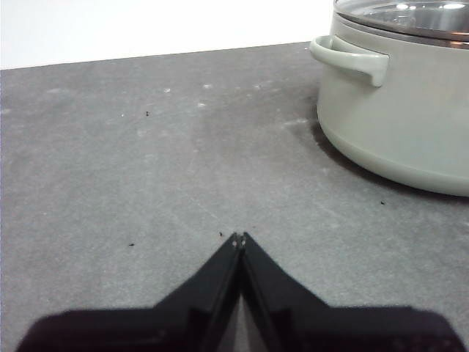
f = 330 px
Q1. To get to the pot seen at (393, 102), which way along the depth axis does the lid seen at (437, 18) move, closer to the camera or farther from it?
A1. closer

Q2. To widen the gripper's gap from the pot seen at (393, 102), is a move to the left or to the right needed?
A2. left

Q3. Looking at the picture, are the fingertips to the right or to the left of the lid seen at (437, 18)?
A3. left

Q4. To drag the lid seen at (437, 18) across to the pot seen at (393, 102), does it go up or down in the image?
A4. down

